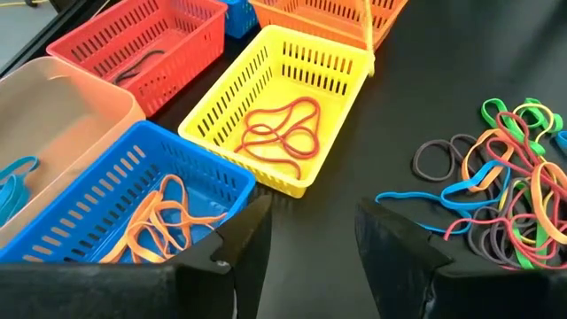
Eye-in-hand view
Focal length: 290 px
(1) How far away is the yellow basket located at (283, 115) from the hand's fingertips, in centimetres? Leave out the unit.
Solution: 19.8
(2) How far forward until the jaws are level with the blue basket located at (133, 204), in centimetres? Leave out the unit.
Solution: 12.3
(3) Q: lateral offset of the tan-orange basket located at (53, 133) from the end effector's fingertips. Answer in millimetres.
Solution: left by 248
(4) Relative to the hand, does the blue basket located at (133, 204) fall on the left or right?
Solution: left
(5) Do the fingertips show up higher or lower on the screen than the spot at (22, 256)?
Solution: higher
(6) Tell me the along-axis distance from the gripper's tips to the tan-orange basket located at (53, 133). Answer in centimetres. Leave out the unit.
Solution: 18.5
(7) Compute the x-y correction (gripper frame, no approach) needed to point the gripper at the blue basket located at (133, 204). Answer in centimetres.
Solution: left by 14.3 and down by 6.3
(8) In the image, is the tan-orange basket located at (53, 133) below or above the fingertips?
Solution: above
